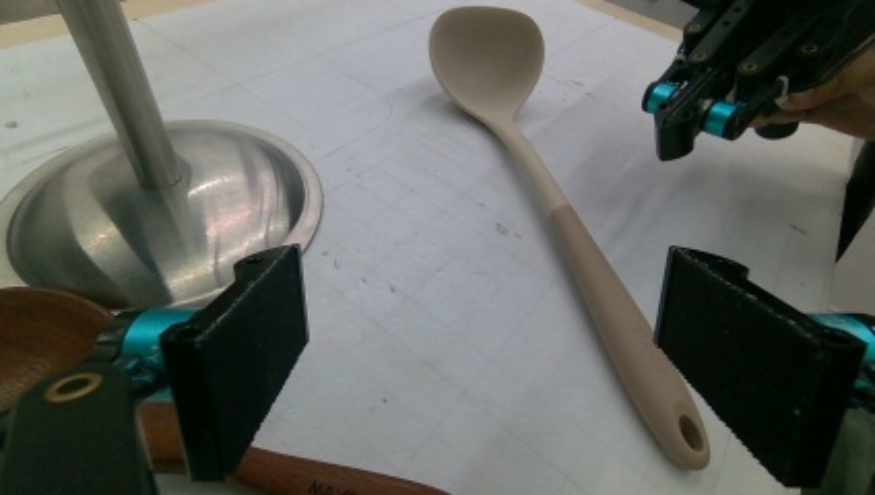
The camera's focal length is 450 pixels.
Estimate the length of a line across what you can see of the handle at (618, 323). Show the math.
Actual span: about 21.6 cm
Edges: (501, 122), (702, 466)
Apparent span = sqrt((702 - 501)^2 + (466 - 122)^2) = 398 px
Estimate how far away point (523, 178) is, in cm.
28.2
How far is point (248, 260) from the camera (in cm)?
9.2
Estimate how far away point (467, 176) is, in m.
0.275
